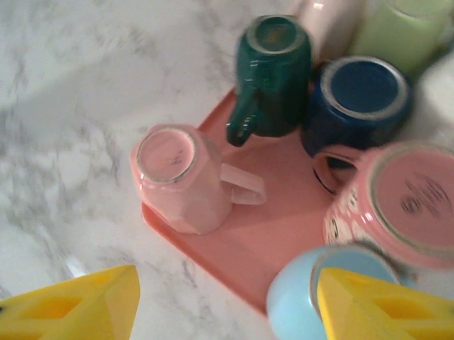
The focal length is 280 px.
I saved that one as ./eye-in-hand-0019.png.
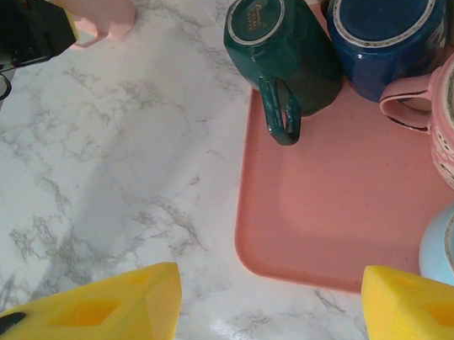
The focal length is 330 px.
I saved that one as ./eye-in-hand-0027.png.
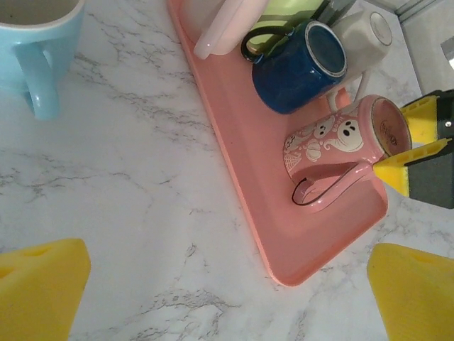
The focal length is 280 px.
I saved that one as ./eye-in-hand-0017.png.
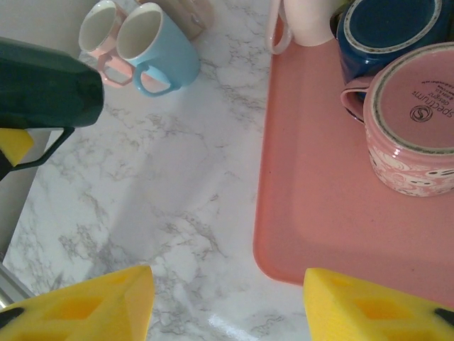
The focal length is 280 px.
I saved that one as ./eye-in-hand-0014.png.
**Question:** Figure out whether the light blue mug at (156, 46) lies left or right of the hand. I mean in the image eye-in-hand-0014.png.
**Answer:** For the light blue mug at (156, 46), it's left.

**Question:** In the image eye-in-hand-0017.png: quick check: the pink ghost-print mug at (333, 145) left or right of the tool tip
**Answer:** Right, judging by the image.

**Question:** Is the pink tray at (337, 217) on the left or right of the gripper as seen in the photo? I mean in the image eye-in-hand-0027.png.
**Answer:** Pretty sure it's right.

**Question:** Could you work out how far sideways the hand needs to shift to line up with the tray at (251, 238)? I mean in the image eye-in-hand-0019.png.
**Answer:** It's 0.024 m right.

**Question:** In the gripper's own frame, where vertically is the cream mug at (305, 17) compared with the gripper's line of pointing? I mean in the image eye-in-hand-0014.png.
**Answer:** Target offset 0.100 m up.

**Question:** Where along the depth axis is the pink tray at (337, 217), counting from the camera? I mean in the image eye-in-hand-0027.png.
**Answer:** 0.297 m or so.

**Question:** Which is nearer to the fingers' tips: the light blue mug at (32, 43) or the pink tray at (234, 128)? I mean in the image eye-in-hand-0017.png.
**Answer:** closer: the light blue mug

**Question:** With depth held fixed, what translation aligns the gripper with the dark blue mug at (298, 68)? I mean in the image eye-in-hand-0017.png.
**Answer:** You'd go 0.075 m right and 0.018 m up.

